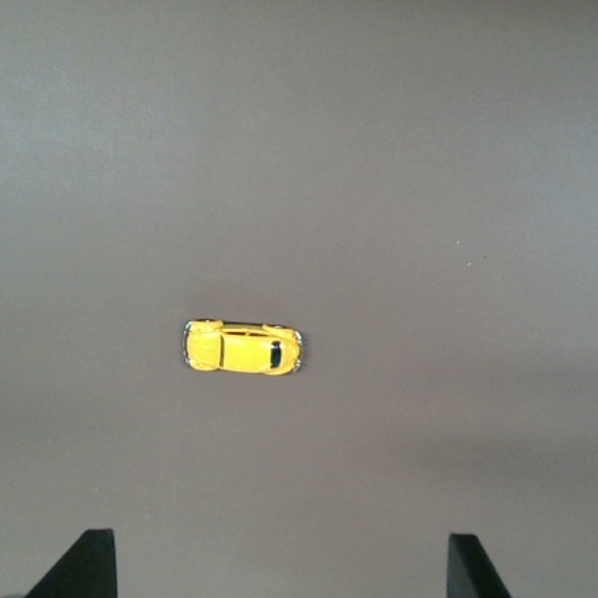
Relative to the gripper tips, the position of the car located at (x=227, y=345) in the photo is higher.
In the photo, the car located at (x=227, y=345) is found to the left of the gripper.
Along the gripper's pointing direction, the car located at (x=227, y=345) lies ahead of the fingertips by 35.1 cm.
